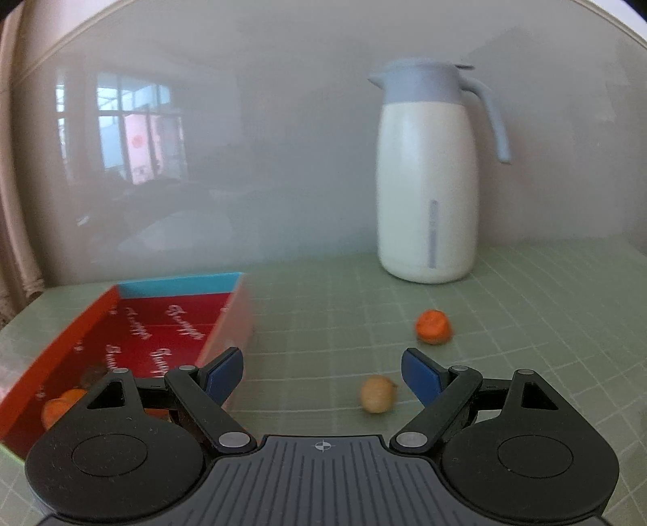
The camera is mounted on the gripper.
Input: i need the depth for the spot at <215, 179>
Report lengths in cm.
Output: 42.3
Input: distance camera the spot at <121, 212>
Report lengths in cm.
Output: 44.3
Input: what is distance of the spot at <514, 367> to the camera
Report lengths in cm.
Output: 20.4
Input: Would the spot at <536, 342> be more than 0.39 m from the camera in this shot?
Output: No.
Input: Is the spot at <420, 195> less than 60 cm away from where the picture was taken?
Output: Yes.
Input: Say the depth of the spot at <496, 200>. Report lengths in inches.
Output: 16.4
